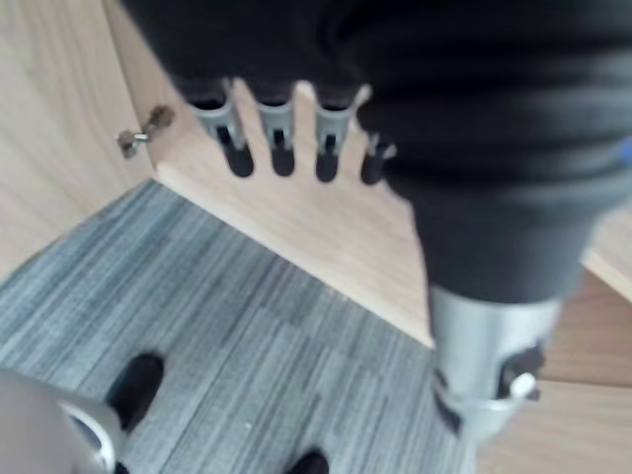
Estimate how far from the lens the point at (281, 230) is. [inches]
23.2 inches

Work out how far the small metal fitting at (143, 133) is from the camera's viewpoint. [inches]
17.4 inches

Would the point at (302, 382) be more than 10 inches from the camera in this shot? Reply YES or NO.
YES

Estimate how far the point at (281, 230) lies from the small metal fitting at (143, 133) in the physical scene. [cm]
27.1 centimeters

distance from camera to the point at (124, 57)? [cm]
32.2 centimeters

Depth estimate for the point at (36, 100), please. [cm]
27.7 centimeters

